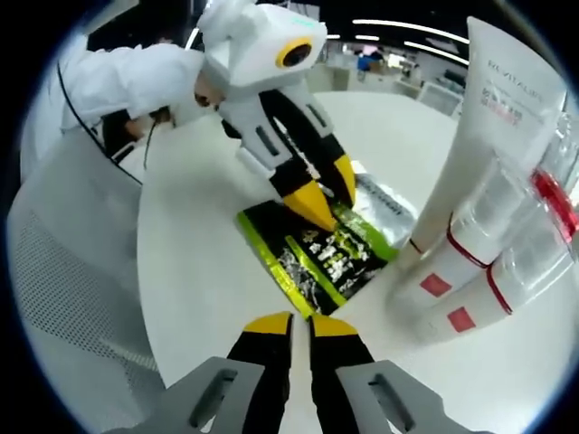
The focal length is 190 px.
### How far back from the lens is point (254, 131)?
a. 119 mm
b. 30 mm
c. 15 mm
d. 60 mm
a. 119 mm

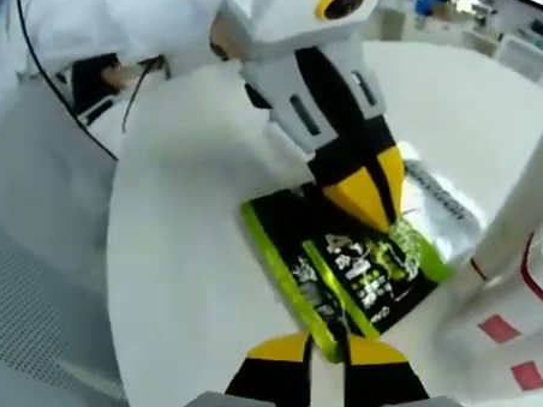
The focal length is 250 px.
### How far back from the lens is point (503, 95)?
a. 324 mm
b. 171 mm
a. 324 mm

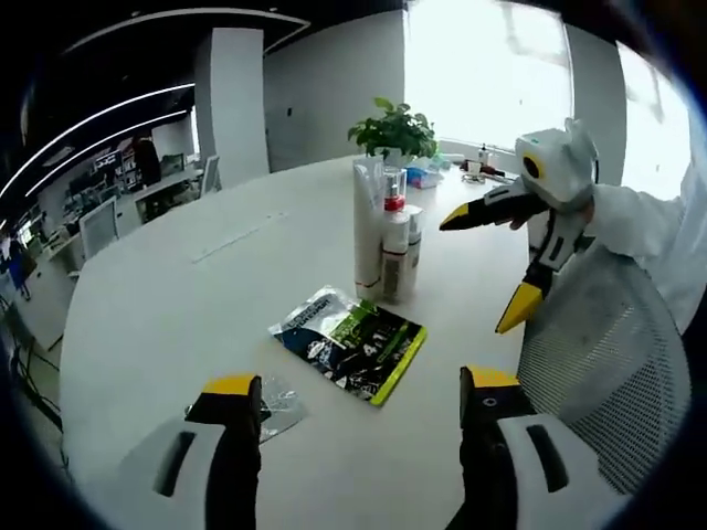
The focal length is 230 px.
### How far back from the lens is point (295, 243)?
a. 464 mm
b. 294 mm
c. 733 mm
a. 464 mm

